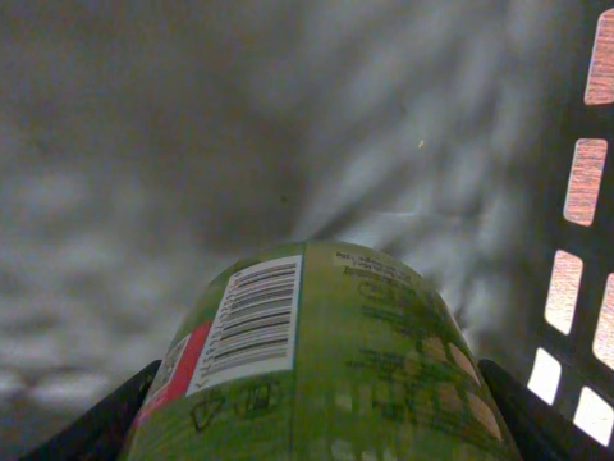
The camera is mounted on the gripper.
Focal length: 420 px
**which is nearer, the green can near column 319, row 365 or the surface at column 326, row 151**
the green can near column 319, row 365

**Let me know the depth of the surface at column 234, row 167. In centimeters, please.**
14.8 cm

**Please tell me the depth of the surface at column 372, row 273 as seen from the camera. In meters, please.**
0.070 m

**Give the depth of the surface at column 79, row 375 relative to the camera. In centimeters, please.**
17.2 cm

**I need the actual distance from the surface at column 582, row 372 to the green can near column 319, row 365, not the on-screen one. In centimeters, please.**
11.0 cm

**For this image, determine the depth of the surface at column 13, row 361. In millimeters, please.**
172 mm

